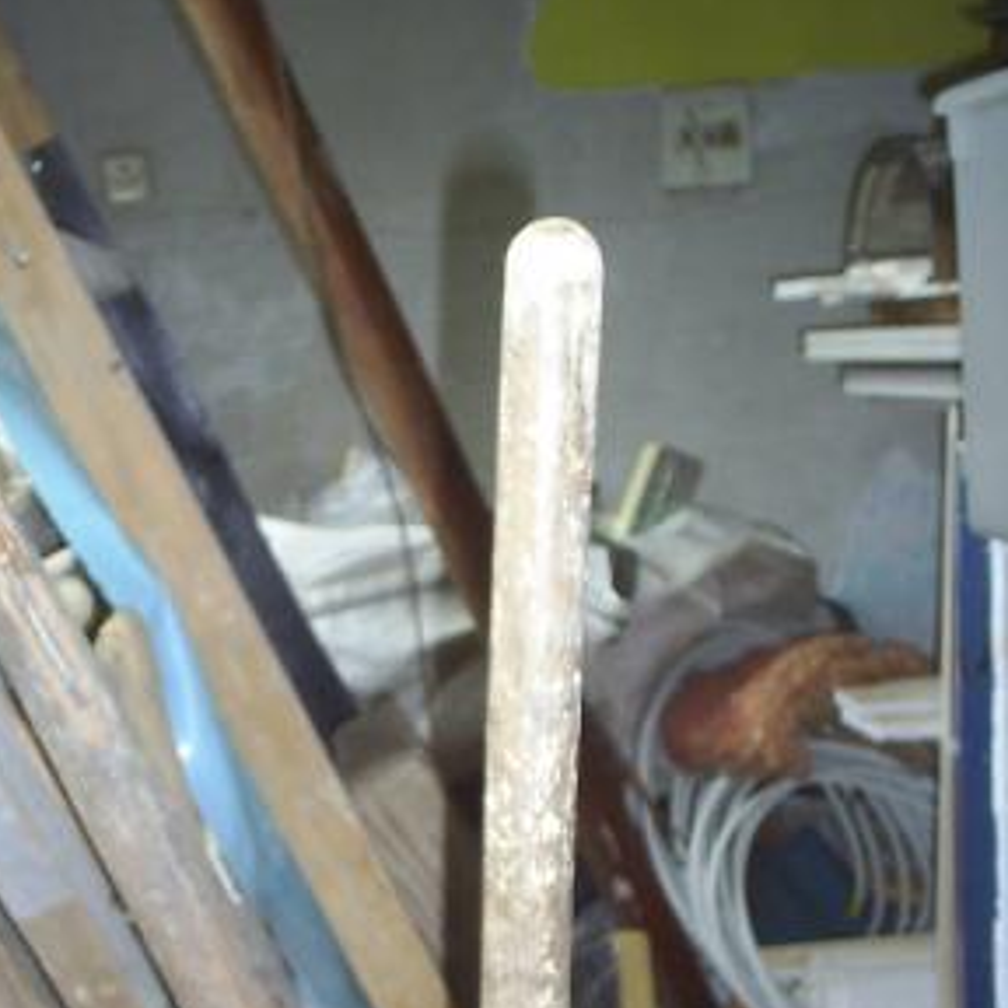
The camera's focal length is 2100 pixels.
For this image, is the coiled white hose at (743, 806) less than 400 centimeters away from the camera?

Yes

